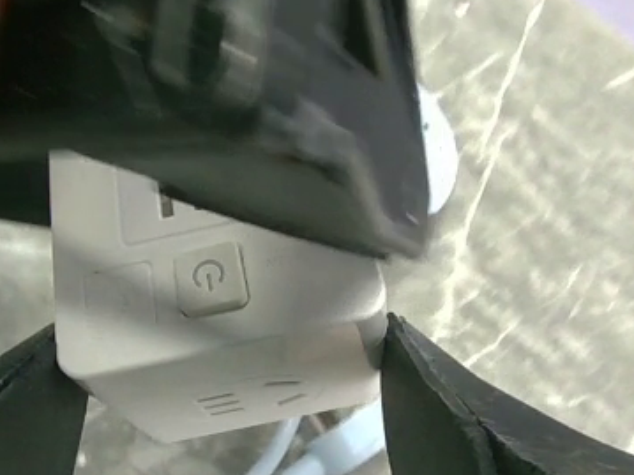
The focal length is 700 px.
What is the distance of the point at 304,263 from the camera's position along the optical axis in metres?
0.123

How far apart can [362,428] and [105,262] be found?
0.152 meters

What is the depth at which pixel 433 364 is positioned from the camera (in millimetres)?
115

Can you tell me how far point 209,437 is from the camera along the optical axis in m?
0.263

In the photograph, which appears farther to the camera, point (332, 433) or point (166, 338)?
point (332, 433)

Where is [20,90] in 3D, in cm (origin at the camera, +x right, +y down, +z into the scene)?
(-2.6, -1.3, 5.8)

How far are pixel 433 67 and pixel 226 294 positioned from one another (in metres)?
0.326

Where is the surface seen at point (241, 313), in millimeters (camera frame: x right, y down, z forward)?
(-13, 13, 119)

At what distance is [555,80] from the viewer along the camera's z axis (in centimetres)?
45.5

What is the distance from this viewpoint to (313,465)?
255mm

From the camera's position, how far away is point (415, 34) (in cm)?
42.4

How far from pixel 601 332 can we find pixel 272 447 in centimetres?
19.5

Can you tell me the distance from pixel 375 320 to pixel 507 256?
26.0 cm

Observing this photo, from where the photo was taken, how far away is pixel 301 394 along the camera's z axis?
147 mm

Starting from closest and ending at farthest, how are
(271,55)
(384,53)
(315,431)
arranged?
(271,55)
(384,53)
(315,431)

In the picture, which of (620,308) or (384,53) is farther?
(620,308)

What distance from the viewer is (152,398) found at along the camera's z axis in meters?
0.131
